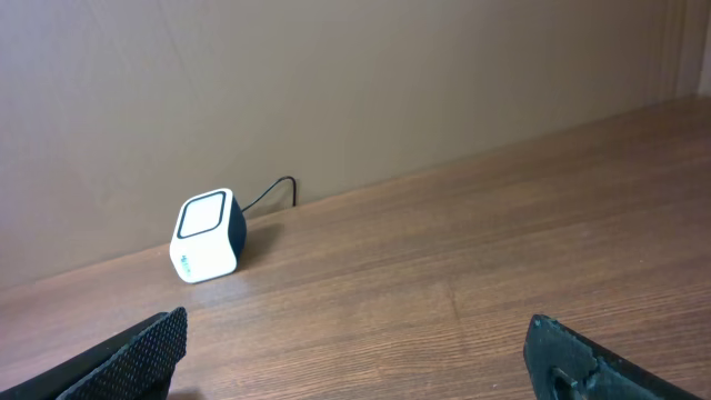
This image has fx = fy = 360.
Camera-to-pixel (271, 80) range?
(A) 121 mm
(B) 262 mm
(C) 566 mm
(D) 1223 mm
C

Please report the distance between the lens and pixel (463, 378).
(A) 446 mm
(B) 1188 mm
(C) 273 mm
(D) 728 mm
C

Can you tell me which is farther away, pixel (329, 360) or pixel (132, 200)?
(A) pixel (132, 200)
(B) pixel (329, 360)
A

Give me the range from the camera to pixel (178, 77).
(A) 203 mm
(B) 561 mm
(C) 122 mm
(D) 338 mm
B

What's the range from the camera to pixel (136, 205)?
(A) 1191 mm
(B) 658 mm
B

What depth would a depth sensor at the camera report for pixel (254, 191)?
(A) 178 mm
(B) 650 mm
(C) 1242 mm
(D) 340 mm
B

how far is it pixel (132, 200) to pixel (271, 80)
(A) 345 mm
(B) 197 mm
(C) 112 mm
A

